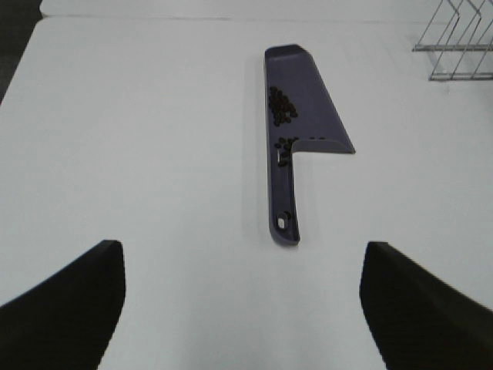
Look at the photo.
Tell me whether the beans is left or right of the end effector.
Right
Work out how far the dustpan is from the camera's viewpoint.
46.7 cm
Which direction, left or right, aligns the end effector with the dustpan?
Right
